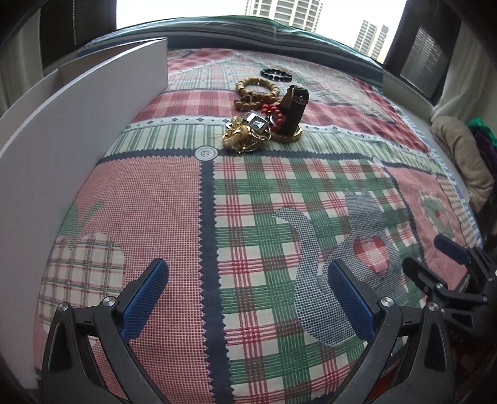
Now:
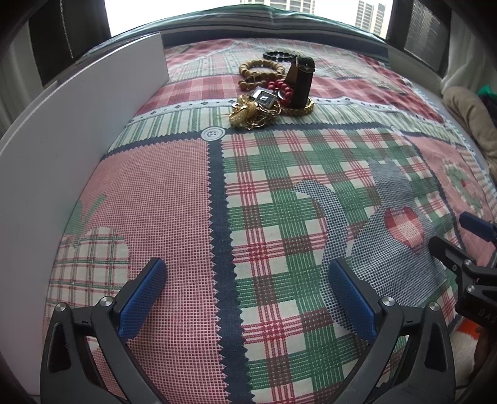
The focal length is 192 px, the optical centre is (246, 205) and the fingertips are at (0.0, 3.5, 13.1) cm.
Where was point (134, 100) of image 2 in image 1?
[132, 106]
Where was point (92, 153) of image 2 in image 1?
[89, 157]
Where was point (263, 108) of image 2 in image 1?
[254, 134]
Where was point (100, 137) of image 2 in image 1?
[98, 141]
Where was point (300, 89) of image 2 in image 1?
[292, 118]
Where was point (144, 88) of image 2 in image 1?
[143, 94]
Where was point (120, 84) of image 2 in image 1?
[123, 89]
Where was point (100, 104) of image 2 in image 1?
[102, 109]
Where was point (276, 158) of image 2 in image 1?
[261, 184]
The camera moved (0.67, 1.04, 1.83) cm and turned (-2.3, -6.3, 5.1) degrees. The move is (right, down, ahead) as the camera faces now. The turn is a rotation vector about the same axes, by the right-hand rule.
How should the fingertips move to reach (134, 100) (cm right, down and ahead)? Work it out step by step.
In image 1: (132, 106)
Lens distortion: large, but it has little effect on this depth
With the camera's turn undone = (132, 106) rotated by (2.3, 6.3, -5.1) degrees = (149, 112)
Shift in x = 149 - 134 = 15 px
Pixels from centre = 149 - 246 = -97 px
Depth = (focal length * move right - pixels from centre * move ahead) / shift = (192 * 0.67 - (-97) * 1.83) / 15 = (128.64 - (-177.51)) / 15 = 306.15 / 15 = 20.4 cm
Right of the camera ~ -15.7 cm
Down from the camera ~ -14.6 cm
From the fingertips = (right, down, depth) - fingertips = (-15.7, -14.6, 20.4) - (0.0, 3.5, 13.1) = (-15.7, -18.1, 7.3) cm
Between the fingers? no
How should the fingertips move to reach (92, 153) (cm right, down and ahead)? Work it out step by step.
In image 1: (89, 157)
Lens distortion: large, but it has little effect on this depth
With the camera's turn undone = (89, 157) rotated by (2.3, 6.3, -5.1) degrees = (117, 165)
Shift in x = 117 - 92 = 25 px
Pixels from centre = 117 - 246 = -129 px
Depth = (focal length * move right - pixels from centre * move ahead) / shift = (192 * 0.67 - (-129) * 1.83) / 25 = (128.64 - (-236.07)) / 25 = 364.71 / 25 = 14.6 cm
Right of the camera ~ -16.0 cm
Down from the camera ~ -5.4 cm
From the fingertips = (right, down, depth) - fingertips = (-16.0, -5.4, 14.6) - (0.0, 3.5, 13.1) = (-16.0, -8.9, 1.5) cm
Between the fingers? no
